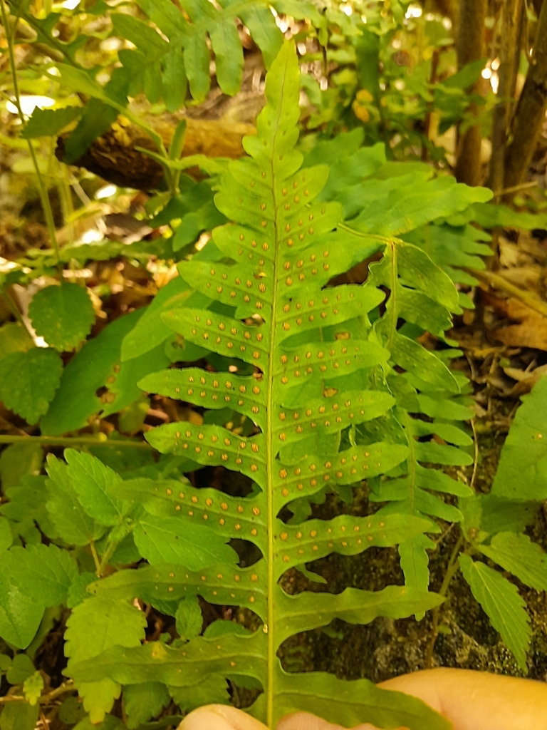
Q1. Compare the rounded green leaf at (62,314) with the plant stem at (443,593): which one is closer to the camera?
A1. plant stem

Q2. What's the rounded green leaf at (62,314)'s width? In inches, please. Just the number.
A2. 1.9

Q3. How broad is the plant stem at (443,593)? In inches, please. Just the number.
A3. 0.1

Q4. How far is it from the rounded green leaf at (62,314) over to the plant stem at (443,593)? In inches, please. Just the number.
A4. 13.1

